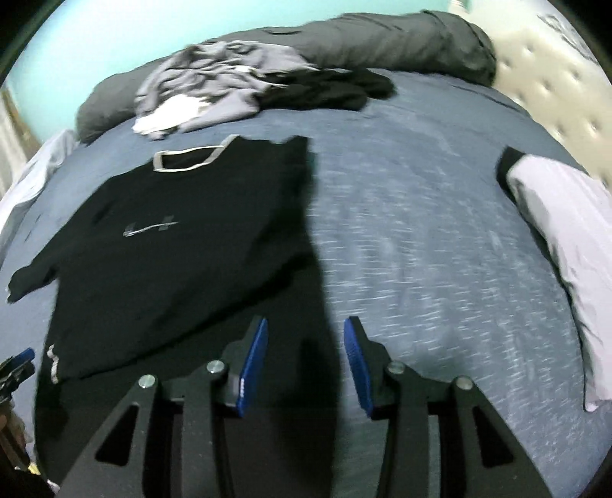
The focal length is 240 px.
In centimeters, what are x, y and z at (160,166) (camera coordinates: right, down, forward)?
(-24.6, -16.3, 31.8)

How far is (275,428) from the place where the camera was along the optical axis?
0.136 m

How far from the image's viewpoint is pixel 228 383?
70 mm

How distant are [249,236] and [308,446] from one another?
186mm

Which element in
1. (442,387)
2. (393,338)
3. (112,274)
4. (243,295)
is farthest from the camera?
(112,274)

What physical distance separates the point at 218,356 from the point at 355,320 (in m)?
0.124

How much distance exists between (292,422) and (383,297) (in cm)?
12.5

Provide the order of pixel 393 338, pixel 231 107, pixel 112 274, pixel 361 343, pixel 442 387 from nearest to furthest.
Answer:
pixel 442 387
pixel 361 343
pixel 393 338
pixel 112 274
pixel 231 107

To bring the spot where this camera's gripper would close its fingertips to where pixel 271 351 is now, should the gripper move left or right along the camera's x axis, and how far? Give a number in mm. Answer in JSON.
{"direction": "left", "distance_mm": 28}

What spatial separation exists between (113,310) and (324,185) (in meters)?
0.288

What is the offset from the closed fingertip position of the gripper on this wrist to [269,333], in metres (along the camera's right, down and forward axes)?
(-0.030, 0.020, 0.051)

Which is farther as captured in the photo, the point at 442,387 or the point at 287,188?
the point at 287,188

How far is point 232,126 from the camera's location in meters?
0.395

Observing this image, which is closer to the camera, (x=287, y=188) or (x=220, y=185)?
(x=287, y=188)

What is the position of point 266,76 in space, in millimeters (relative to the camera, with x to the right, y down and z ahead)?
(-109, -517, 495)

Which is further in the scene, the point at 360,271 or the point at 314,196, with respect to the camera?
the point at 314,196

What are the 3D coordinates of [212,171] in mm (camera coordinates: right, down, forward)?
(-129, -126, 290)

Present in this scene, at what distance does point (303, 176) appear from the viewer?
25.7 cm

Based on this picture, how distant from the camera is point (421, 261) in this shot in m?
0.202

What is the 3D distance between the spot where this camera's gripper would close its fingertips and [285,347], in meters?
0.054

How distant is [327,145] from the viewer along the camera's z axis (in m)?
0.315

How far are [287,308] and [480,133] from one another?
0.479 metres

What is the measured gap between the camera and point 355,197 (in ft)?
0.828

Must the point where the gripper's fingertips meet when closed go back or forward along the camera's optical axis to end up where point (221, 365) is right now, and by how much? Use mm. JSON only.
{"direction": "back", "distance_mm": 54}

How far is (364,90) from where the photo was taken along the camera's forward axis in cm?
40.5

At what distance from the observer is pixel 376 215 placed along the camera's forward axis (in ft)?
0.776

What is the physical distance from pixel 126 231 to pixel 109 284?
0.266 ft
